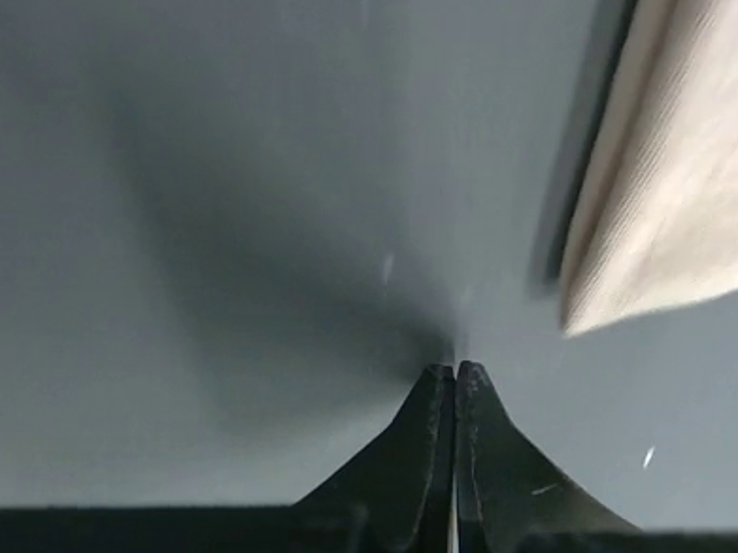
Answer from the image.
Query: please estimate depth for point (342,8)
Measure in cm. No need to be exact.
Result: Depth: 10 centimetres.
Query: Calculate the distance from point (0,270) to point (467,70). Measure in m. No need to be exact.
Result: They're about 0.07 metres apart.
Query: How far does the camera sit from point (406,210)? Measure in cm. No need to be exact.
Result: Roughly 12 centimetres from the viewpoint.
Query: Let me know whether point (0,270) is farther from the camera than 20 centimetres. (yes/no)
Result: no
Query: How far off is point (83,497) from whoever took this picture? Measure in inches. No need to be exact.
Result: About 5 inches.
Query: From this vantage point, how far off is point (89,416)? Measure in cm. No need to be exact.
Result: It's 12 centimetres away.
